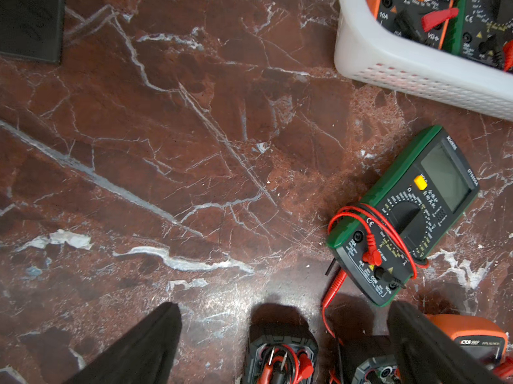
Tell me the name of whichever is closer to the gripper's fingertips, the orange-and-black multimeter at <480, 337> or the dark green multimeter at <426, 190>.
The dark green multimeter
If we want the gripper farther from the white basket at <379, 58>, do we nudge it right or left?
Left
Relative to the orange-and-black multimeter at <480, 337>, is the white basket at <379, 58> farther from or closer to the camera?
Closer
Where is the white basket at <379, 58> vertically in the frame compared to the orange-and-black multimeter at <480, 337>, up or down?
Up
